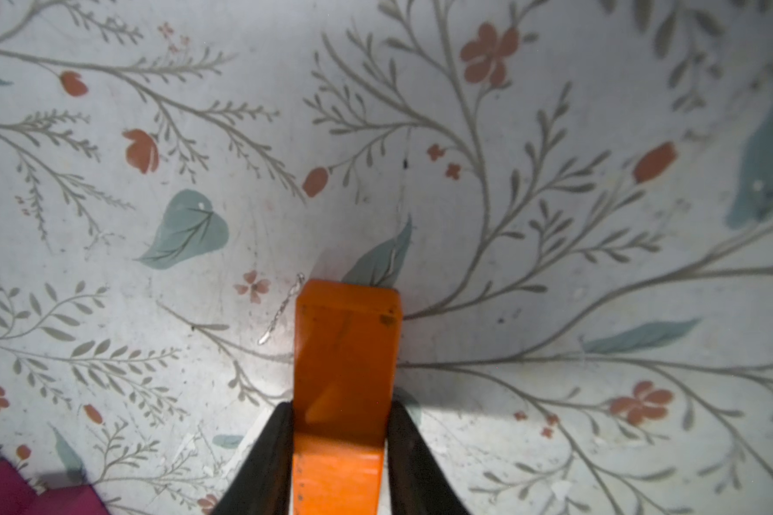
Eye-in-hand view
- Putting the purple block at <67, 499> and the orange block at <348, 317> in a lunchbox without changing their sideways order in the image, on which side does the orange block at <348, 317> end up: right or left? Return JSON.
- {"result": "right"}
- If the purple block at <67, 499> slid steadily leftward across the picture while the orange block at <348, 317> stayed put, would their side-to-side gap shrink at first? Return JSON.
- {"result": "no"}
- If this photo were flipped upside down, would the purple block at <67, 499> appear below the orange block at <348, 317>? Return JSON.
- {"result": "no"}
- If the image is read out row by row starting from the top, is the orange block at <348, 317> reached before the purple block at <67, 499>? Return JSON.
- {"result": "yes"}
